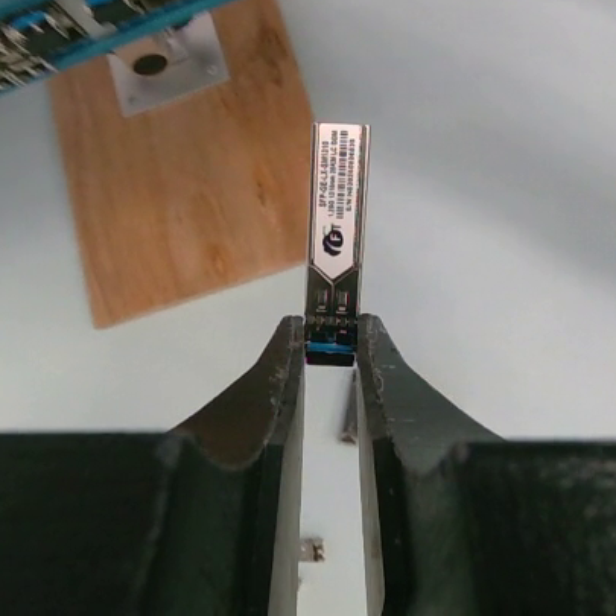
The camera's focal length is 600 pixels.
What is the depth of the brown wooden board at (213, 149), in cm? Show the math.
True size ~ 21.6 cm
Opposite edges: (71, 195), (311, 118)
Apparent size = sqrt((311 - 71)**2 + (195 - 118)**2) = 252 px
Distance = focal length * true size / apparent size = 600 * 21.6 / 252 = 51.4 cm
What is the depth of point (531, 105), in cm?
48.1
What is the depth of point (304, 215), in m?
0.474
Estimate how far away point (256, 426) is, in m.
0.080
